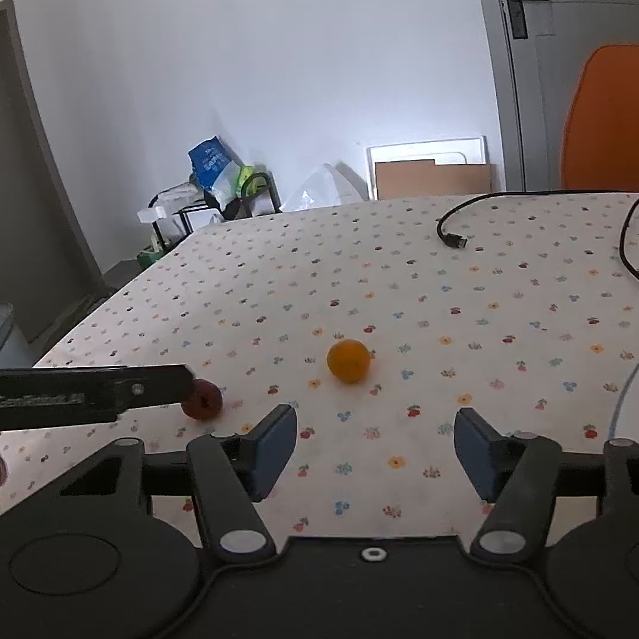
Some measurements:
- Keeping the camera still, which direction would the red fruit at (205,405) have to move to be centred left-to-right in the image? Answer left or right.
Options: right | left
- right
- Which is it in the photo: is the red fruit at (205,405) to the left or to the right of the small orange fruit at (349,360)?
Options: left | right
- left
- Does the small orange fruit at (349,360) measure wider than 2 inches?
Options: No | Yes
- No
